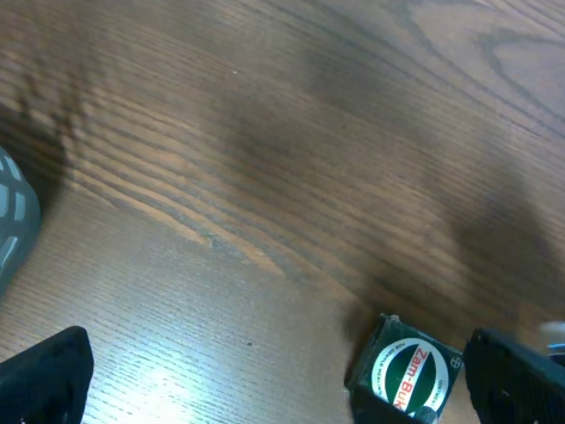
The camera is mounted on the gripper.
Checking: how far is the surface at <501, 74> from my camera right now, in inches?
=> 13.4 in
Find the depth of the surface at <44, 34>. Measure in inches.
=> 11.8 in
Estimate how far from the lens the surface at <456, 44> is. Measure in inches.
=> 13.4 in
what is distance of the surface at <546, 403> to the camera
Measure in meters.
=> 0.067 m
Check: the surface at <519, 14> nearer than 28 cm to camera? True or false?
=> False
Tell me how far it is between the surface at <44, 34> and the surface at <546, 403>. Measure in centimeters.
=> 37.2 cm
